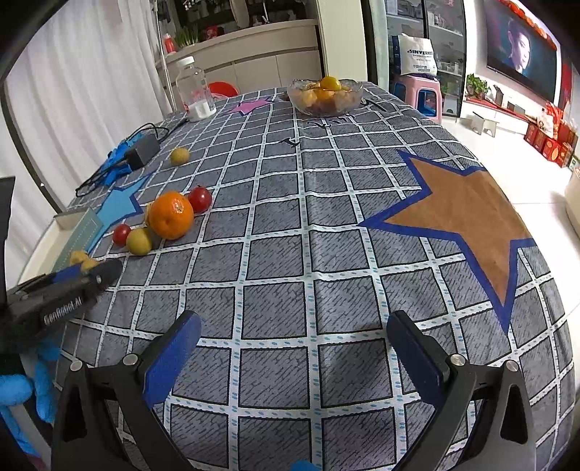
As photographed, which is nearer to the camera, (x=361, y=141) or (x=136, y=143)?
(x=361, y=141)

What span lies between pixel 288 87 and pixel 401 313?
37.3 cm

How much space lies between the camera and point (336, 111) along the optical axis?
0.944 feet

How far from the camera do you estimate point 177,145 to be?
0.332 metres

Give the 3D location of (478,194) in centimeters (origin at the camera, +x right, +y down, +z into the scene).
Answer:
(17.0, -4.9, 14.8)

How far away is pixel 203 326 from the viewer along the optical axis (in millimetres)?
123

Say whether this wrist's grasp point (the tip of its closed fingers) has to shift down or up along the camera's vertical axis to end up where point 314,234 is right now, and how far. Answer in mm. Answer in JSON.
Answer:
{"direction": "up", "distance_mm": 45}

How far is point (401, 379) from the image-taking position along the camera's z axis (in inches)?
3.53

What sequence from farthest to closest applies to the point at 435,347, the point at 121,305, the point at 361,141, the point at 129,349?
the point at 361,141 > the point at 121,305 > the point at 129,349 > the point at 435,347

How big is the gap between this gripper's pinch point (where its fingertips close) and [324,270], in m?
0.030

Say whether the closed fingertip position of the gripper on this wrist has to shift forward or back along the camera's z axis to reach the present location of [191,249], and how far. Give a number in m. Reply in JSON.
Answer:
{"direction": "forward", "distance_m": 0.036}

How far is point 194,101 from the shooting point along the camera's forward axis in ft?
1.236

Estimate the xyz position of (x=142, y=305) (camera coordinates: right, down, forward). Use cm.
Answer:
(-11.3, 4.4, 13.7)

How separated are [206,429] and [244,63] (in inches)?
65.09

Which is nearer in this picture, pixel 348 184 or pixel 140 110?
pixel 348 184

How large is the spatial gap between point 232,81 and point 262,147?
1.392 m

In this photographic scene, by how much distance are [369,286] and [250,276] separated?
0.243ft

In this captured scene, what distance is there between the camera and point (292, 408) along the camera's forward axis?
0.089 meters

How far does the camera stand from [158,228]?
157mm

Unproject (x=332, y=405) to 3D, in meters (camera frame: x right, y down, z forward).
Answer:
(0.019, 0.076, 0.088)

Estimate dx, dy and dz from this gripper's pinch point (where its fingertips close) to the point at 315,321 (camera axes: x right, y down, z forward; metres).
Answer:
(0.011, 0.004, -0.013)

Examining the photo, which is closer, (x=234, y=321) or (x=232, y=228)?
(x=234, y=321)

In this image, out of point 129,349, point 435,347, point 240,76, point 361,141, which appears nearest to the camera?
point 435,347

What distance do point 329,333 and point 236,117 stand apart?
1.345 feet

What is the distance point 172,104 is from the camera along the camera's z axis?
117.1cm

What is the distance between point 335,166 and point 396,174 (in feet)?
0.198

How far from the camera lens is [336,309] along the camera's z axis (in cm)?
12.0
